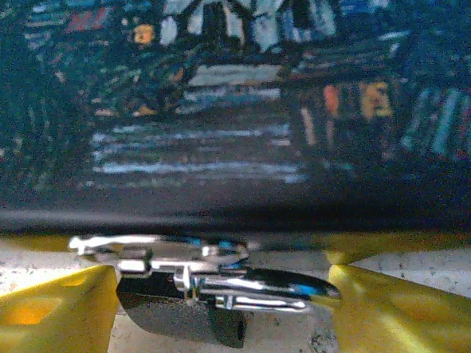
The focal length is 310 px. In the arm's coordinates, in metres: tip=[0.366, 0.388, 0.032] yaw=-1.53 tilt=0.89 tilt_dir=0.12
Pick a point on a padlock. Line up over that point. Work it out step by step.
Padlock: pixel (177, 321)
Where the gripper would land: (221, 280)
Gap right in the image ≈ -0.012 m
Gap up in the image ≈ -0.012 m
Image right, in the arm's axes = (cos(yaw), sin(yaw)) = (cos(-1.53), sin(-1.53)) = (0.041, -0.999)
Image up, in the arm's axes = (-sin(yaw), cos(yaw)) = (0.999, 0.041)
Move = gap right × image right + gap up × image up = -0.012 × (0.041, -0.999) + (-0.012) × (0.999, 0.041) = (-0.012, 0.011) m
Target = tip + move = (0.366, 0.388) + (-0.012, 0.011) = (0.354, 0.399) m
Length of the move = √((-0.012)² + 0.011²) = 0.016 m
Lined up before the move (within 0.02 m)? 0.016 < 0.02, so yes
